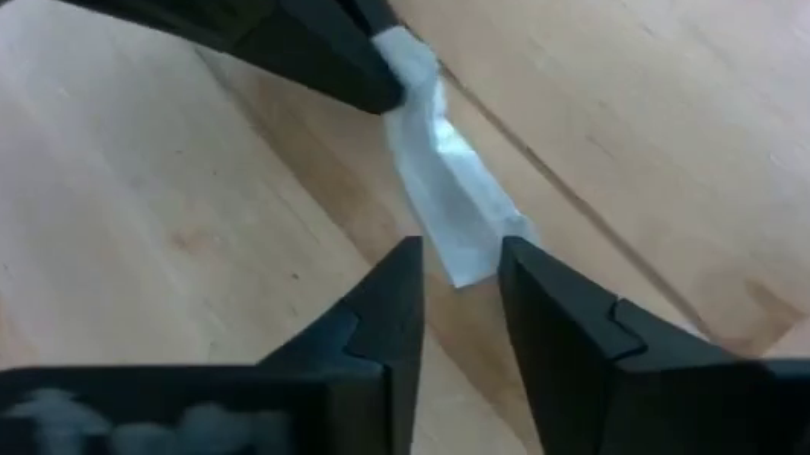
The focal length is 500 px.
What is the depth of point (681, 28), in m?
0.107
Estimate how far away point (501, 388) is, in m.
0.107
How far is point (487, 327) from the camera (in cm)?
10.9
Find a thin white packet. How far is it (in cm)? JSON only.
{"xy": [468, 213], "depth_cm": 11.3}
